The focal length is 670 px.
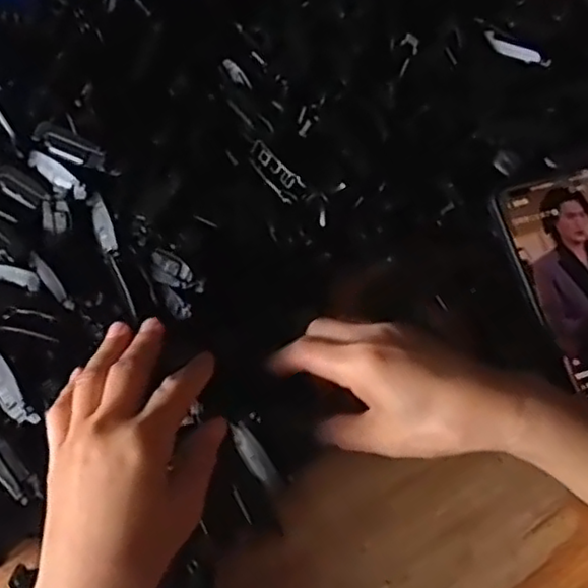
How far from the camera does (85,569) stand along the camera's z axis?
278 millimetres

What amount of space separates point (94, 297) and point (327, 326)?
137mm

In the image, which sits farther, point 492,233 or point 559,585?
point 492,233

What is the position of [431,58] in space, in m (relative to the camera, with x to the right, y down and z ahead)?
(0.096, -0.165, 0.480)

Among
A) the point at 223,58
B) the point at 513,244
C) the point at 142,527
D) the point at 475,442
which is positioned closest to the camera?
the point at 142,527

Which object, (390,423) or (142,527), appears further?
(390,423)

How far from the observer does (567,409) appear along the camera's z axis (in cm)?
33.3

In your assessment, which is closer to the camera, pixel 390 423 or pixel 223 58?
pixel 390 423

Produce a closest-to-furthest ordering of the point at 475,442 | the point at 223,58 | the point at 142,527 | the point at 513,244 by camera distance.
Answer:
the point at 142,527 < the point at 475,442 < the point at 513,244 < the point at 223,58

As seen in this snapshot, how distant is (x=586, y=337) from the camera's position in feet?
1.320

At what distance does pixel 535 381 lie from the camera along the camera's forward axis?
1.135 ft

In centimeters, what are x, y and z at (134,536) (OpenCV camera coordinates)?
(-6.9, 10.5, 28.7)

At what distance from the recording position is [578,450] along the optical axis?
32.3 cm

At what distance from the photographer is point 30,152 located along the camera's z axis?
0.424 m

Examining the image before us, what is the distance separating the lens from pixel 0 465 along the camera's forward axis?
0.359m

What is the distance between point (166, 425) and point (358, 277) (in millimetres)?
171

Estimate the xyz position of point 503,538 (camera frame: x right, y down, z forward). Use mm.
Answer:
(116, 135, 367)

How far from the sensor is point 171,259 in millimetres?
391

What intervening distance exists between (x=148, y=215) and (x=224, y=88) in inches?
4.36

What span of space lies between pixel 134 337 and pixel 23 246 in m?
0.099

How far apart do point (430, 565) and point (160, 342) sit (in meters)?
0.190

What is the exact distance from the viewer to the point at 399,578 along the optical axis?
0.358 metres

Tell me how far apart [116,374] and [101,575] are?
0.313 ft
